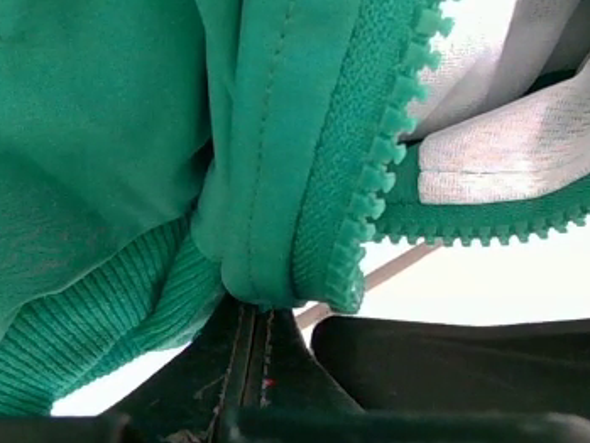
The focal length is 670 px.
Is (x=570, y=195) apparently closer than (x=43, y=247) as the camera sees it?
No

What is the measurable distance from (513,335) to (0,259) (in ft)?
0.27

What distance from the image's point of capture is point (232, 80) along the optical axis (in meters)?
0.09

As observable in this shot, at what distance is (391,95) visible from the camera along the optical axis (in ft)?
0.27

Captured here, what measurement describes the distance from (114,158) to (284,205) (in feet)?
0.08

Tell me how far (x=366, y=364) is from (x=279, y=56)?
53mm

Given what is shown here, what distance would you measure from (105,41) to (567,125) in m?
0.08

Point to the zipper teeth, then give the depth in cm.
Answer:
(421, 58), 7.9 cm

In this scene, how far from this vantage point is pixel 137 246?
0.365 feet

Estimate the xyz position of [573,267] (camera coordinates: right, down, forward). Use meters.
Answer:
(0.134, 0.022, 0.320)

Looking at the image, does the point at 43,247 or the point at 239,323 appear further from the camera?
the point at 239,323

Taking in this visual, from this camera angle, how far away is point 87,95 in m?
0.09

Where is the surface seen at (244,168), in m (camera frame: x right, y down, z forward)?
(-0.007, -0.007, 0.093)

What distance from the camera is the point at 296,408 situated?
83mm

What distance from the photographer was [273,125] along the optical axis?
87 mm

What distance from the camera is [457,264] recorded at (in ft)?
0.77

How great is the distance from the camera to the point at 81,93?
3.42 inches
